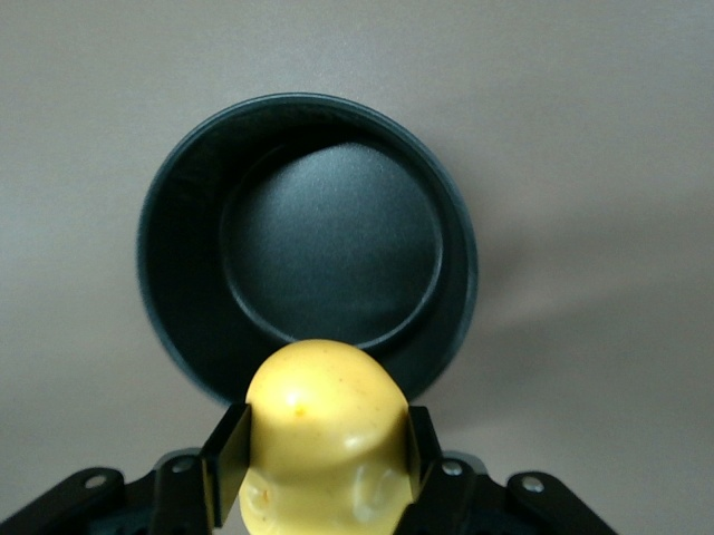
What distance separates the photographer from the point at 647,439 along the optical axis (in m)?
0.300

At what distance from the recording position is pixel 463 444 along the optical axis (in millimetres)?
315

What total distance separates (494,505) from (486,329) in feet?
0.647

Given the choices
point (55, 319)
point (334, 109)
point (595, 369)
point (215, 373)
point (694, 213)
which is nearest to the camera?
point (334, 109)

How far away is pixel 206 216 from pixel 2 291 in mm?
198

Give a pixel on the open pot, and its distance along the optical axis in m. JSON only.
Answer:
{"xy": [307, 239], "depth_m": 0.288}

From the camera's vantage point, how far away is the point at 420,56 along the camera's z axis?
0.265 metres

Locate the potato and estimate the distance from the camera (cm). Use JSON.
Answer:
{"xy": [320, 435], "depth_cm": 13.4}

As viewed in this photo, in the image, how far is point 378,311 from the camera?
0.961ft

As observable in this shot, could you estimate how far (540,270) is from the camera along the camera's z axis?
284 millimetres

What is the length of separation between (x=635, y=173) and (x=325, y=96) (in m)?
0.201

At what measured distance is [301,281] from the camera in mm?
295

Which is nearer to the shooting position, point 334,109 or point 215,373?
point 334,109

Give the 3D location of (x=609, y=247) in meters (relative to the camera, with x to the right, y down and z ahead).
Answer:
(0.161, -0.014, 0.276)

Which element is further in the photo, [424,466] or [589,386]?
[589,386]

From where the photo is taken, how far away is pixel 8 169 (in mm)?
310

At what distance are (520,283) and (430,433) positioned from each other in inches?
7.04

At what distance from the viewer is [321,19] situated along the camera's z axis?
0.875ft

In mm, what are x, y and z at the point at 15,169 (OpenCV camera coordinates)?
(-250, -72, 310)
